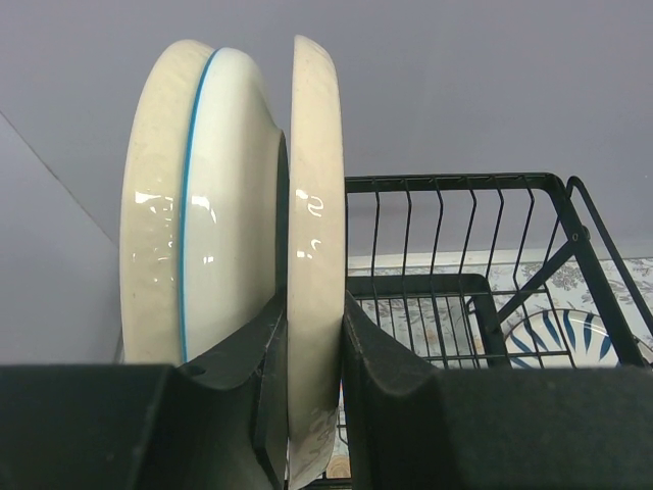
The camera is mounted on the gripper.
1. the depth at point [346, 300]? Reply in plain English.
The photo places point [346, 300] at a depth of 0.13 m.
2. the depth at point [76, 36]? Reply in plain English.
The photo places point [76, 36] at a depth of 0.30 m.
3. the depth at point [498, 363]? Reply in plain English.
The photo places point [498, 363] at a depth of 0.43 m.
